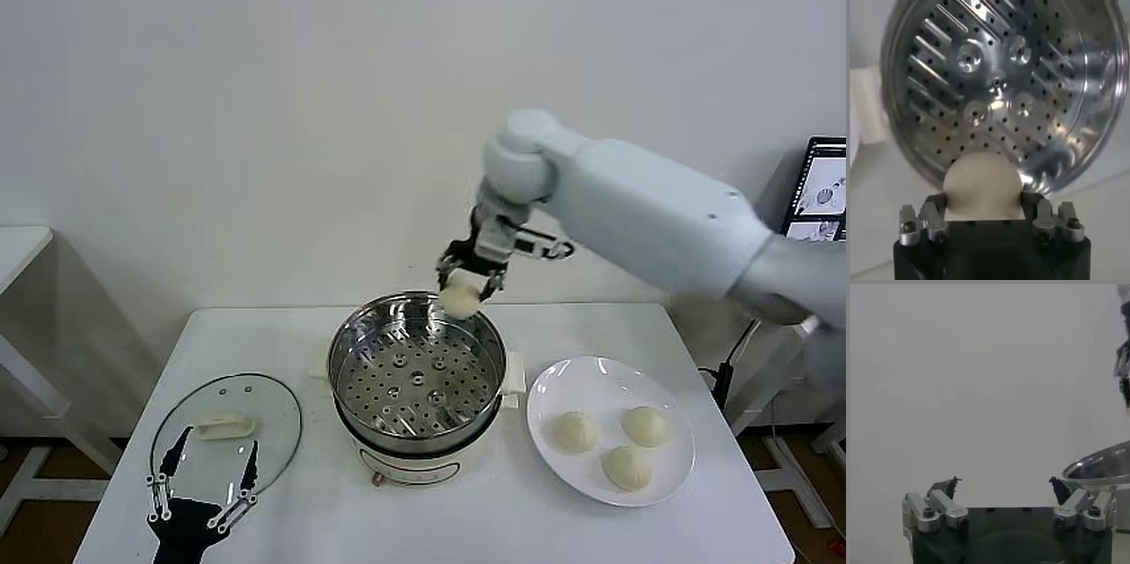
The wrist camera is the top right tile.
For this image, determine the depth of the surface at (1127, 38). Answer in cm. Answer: Close to 31.4 cm.
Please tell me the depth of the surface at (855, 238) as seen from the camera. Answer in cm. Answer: 49.0 cm or so.
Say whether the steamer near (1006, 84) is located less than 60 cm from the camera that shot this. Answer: Yes.
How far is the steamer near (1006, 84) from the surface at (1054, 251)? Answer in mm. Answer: 252 mm or so.
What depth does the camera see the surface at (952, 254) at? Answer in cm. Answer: Maybe 13.9 cm.
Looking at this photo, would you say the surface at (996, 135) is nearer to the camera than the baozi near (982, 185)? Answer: No.
